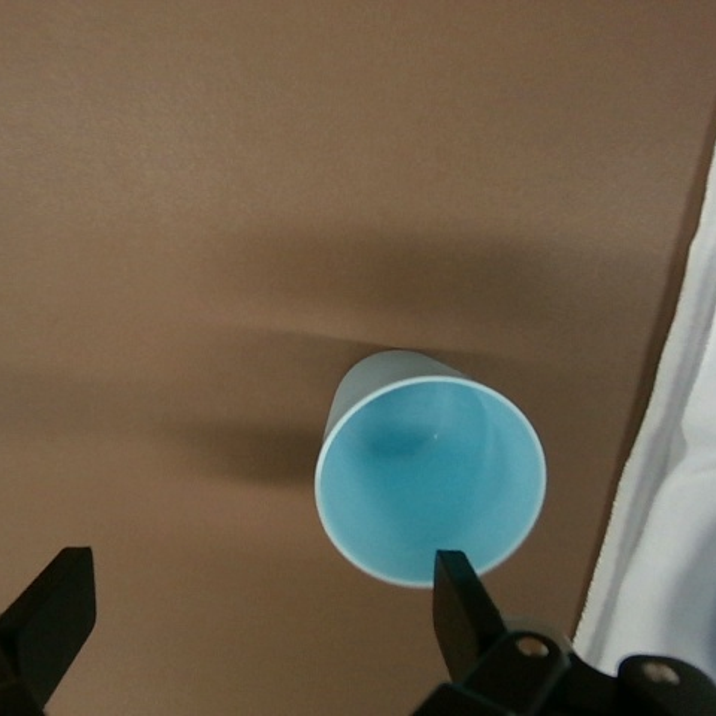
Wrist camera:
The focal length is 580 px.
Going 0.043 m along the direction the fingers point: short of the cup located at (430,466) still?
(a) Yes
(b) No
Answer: a
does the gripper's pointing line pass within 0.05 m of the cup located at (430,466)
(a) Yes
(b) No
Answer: b
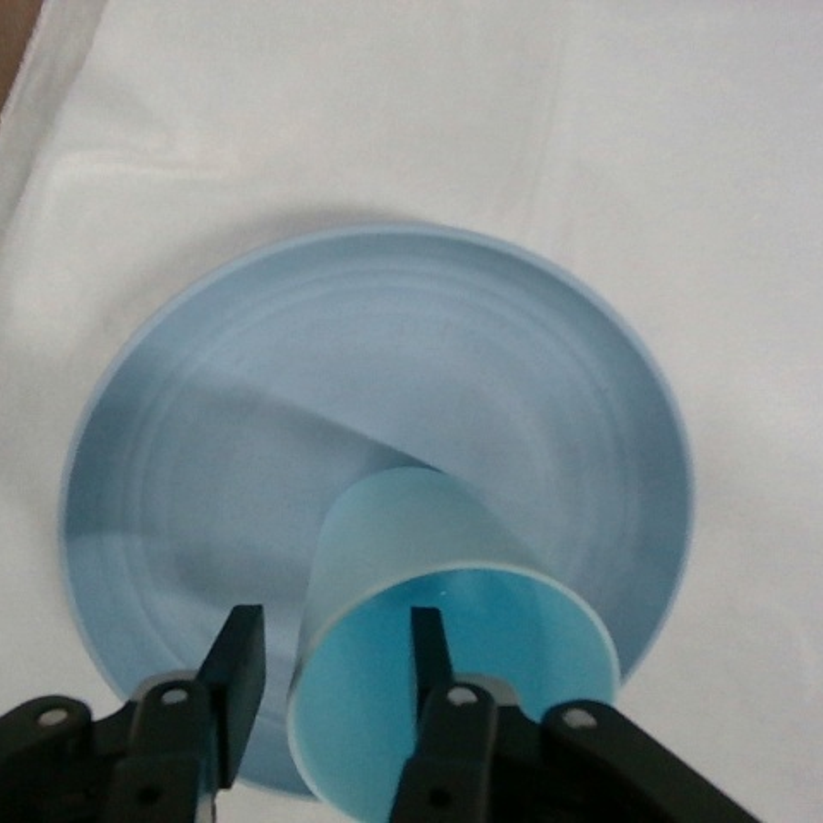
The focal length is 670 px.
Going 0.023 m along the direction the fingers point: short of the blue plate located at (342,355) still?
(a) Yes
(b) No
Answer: a
